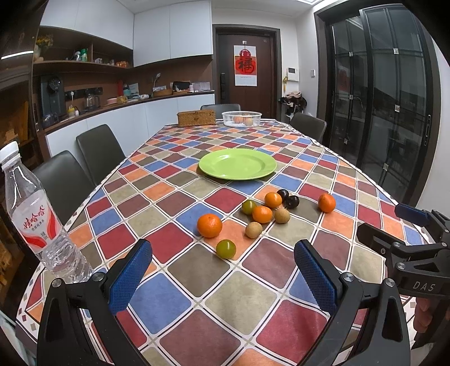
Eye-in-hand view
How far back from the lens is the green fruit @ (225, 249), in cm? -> About 22.9 cm.
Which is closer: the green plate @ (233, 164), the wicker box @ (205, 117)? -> The green plate.
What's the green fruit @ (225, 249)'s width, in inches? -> About 1.1 in.
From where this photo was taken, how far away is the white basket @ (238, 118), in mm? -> About 955 mm.
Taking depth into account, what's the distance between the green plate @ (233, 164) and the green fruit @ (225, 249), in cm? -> About 31.9 cm.
